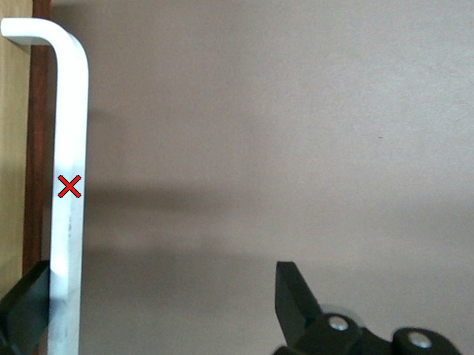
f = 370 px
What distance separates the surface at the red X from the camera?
about 0.131m

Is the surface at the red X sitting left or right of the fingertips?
left

